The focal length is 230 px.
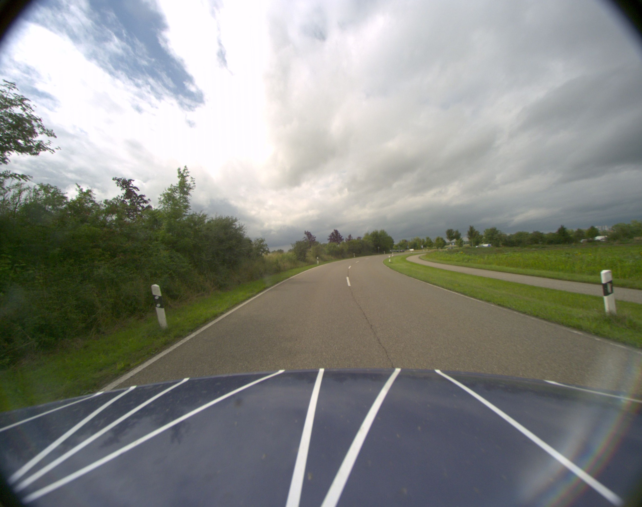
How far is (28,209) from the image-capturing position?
6.14m

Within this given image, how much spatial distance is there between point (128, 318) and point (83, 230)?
2.54 m

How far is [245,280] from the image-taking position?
13392 mm

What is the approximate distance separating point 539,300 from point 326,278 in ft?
34.8

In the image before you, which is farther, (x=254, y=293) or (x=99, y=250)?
(x=254, y=293)

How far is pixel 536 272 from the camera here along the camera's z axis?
13.7m

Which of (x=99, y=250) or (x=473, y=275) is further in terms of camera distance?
(x=473, y=275)

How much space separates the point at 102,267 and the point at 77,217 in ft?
7.43

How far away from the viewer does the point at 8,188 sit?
5853mm

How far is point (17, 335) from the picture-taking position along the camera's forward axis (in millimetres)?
3847

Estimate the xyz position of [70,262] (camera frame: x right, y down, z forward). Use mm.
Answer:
(-6881, 173, 6158)

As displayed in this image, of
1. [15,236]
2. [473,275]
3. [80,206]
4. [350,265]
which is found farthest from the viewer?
[350,265]

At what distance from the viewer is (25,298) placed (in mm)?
4717

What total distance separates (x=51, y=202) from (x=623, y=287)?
2028 centimetres

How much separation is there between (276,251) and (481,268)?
25784mm

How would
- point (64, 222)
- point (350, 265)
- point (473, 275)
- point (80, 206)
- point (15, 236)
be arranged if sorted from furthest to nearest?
point (350, 265) → point (473, 275) → point (80, 206) → point (64, 222) → point (15, 236)

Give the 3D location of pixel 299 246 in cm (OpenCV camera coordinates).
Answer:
(-340, -138, 3305)

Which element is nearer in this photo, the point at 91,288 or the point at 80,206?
the point at 91,288

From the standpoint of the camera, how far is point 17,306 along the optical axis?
12.9ft

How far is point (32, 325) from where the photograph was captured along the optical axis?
3961 millimetres

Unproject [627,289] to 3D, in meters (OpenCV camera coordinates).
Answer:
(11.65, 1.26, 8.60)

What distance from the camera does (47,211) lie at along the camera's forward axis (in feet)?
21.6

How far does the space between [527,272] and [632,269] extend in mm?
4250
